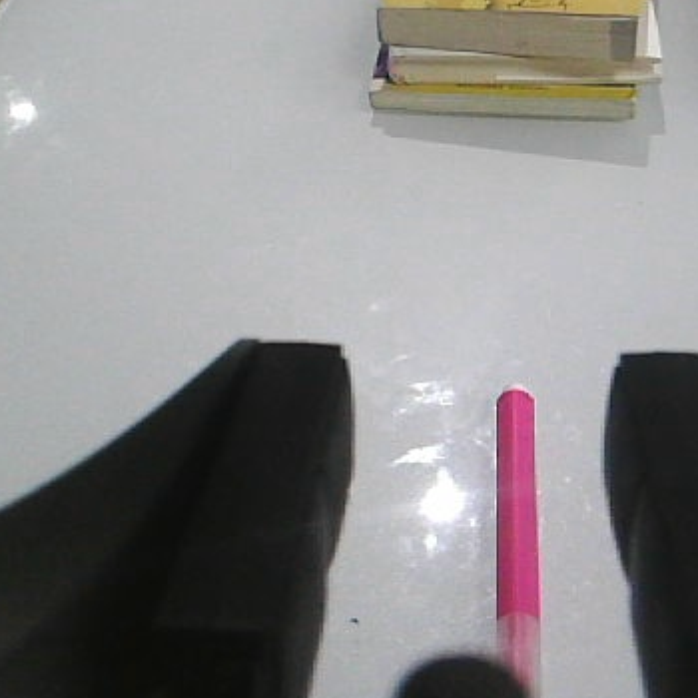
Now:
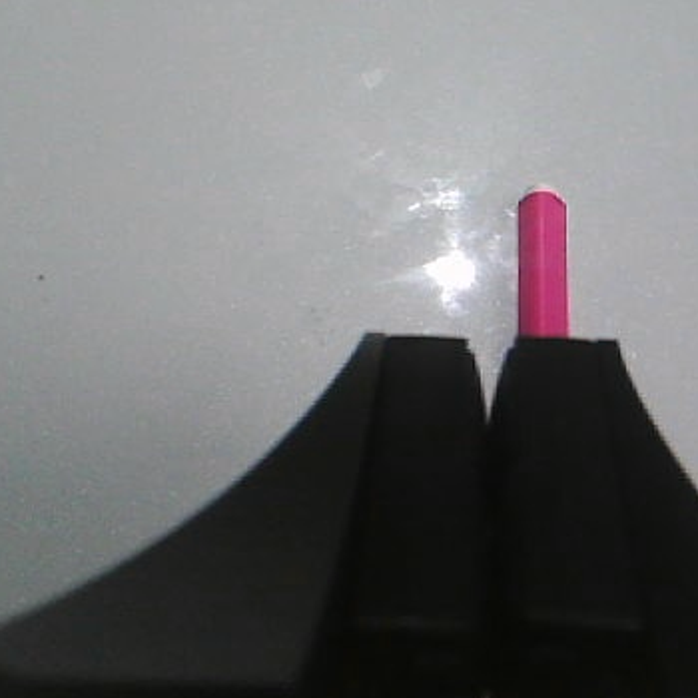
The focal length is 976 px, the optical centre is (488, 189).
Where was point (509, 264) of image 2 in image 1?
[490, 447]
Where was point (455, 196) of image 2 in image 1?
[449, 395]
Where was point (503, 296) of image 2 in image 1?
[486, 473]
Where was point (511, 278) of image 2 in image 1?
[491, 458]
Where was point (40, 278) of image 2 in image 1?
hidden
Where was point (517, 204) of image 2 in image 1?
[496, 400]
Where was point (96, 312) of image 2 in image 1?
hidden
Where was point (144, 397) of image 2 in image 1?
hidden
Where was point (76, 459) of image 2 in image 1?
hidden
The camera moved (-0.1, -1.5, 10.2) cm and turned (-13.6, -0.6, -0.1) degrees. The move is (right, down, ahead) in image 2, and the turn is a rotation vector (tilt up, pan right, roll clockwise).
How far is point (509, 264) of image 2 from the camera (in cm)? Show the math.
In image 1: (490, 447)
Lens distortion: small
Without the rotation = (490, 447) rotated by (13.6, 0.6, 0.1) degrees = (500, 210)
Shift in y = 210 - 264 = -54 px
Pixels from centre = 210 - 189 = 21 px
Depth = (focal length · move down - pixels from centre · move ahead) / shift = (976 · (-1.5) - 21 · 10.2) / (-54) = (-1464 - 214.2) / (-54) = -1678.2 / (-54) = 31.1 cm
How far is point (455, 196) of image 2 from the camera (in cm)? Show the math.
In image 1: (449, 395)
Lens distortion: small
Without the rotation = (449, 395) rotated by (13.6, 0.6, 0.1) degrees = (460, 160)
Shift in y = 160 - 196 = -36 px
Pixels from centre = 160 - 189 = -29 px
Depth = (focal length · move down - pixels from centre · move ahead) / shift = (976 · (-1.5) - (-29) · 10.2) / (-36) = (-1464 - (-295.8)) / (-36) = -1168.2 / (-36) = 32.5 cm
